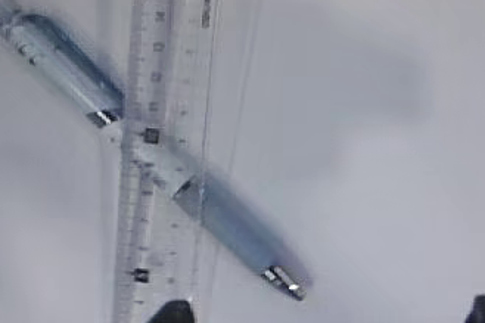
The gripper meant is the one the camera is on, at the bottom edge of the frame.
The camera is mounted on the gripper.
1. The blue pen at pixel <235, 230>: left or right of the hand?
left
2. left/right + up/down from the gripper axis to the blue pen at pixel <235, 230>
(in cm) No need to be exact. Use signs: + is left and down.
[+3, +5]
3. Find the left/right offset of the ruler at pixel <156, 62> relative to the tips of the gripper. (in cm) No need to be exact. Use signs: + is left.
+6
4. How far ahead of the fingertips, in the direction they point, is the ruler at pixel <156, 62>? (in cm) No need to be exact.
14
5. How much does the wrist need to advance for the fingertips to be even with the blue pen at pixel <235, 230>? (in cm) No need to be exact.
11
